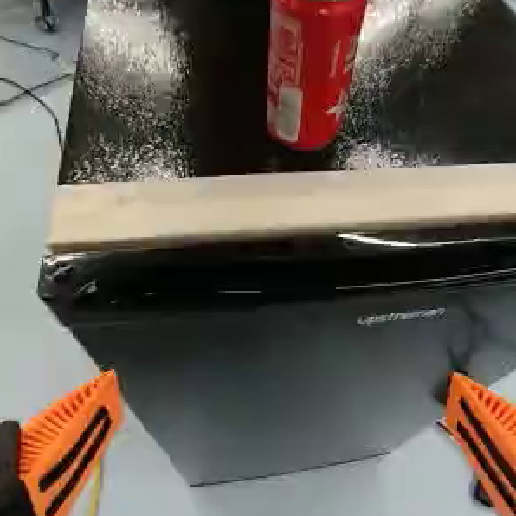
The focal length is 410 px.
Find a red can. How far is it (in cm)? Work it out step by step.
Location: (317, 49)
Edge pixels: (269, 45), (354, 61)
Size in pixels = sqrt((354 - 269)**2 + (61 - 45)**2) = 86 px
Real size ~ 5.5 cm
Depth = focal length * real size / size in pixels = 410 * 5.5 / 86 = 26.2 cm
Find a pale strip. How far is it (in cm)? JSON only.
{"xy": [335, 205], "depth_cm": 28.5}
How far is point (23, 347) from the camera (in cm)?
102.9
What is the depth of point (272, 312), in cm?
27.8
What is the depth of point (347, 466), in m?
0.96
